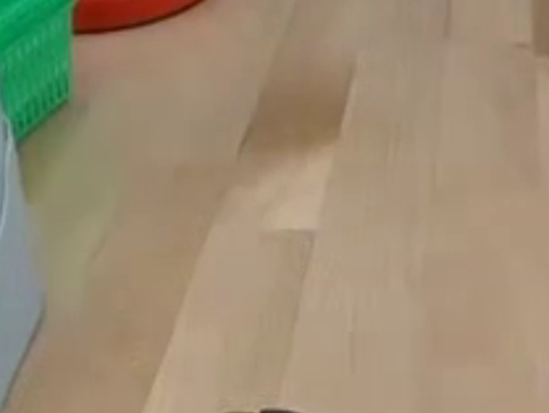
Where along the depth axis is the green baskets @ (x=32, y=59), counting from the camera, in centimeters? 45.6 cm
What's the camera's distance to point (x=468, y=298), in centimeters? 34.8 cm
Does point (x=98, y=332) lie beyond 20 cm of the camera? yes
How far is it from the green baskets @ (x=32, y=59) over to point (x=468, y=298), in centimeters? 26.1 cm
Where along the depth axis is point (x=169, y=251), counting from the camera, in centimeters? 38.3 cm
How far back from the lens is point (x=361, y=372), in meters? 0.316 m
